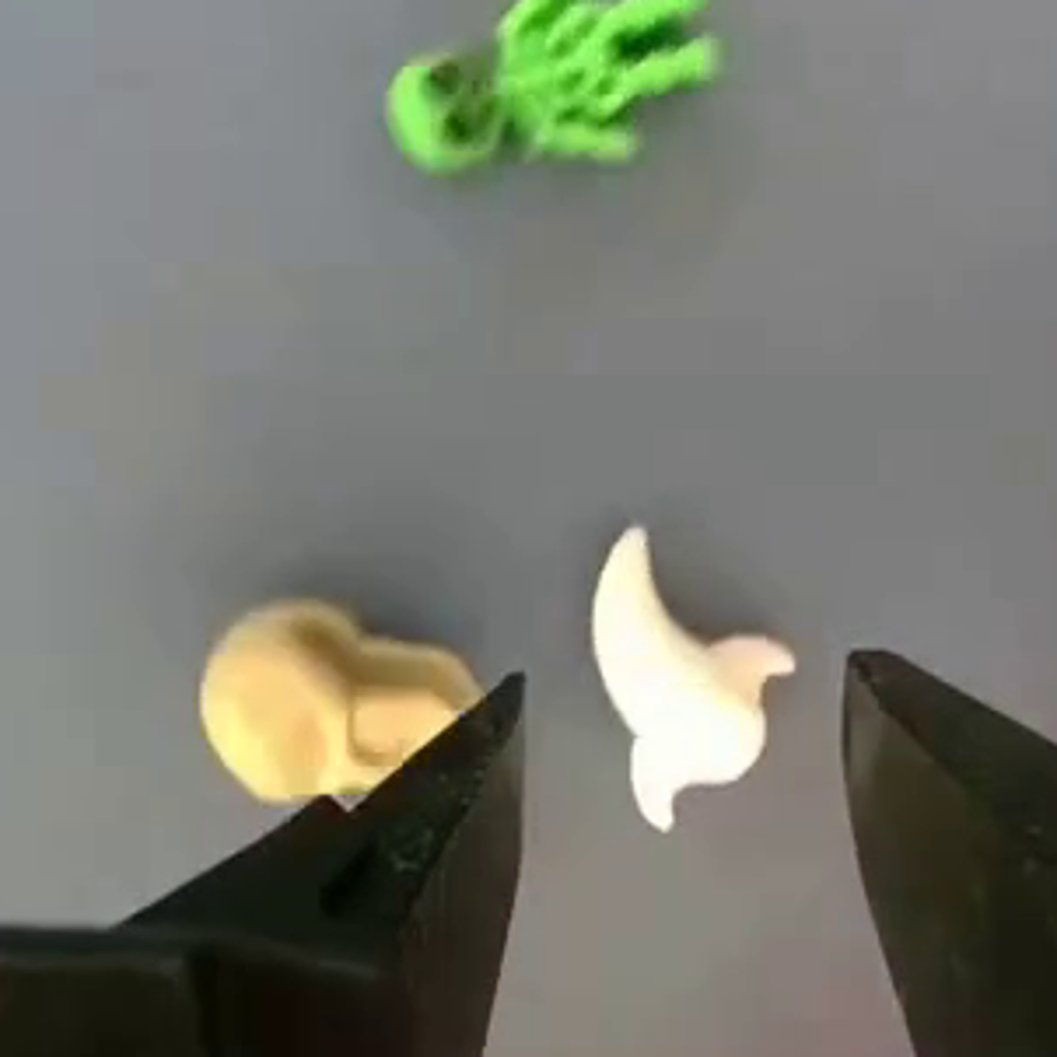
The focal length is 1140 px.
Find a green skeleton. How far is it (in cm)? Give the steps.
Pixel: (593, 50)
Edge pixels: (512, 7), (620, 162)
Apparent size = √((620 - 512)² + (162 - 7)²) = 189 px
Physical size ≈ 1.9 cm
Distance from the camera = focal length · physical size / apparent size = 1140 · 1.9 / 189 = 11.5 cm
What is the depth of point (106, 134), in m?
0.124
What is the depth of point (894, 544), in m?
0.143
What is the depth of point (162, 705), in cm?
14.1
